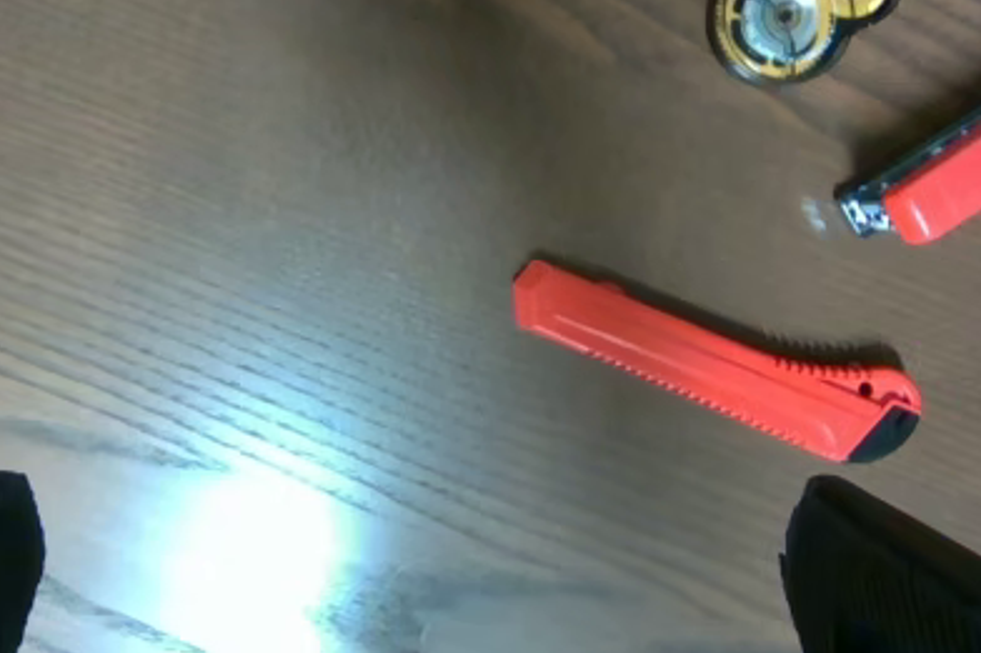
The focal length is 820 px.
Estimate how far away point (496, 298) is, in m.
0.29
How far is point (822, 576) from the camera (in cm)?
8.8
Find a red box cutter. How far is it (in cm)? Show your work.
Pixel: (842, 409)
Endpoints: (517, 308), (911, 429)
Apparent size = sqrt((911 - 517)^2 + (429 - 308)^2) = 412 px
True size ≈ 14.5 cm
Depth = focal length * true size / apparent size = 820 * 14.5 / 412 = 28.9 cm
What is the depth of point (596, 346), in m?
0.28
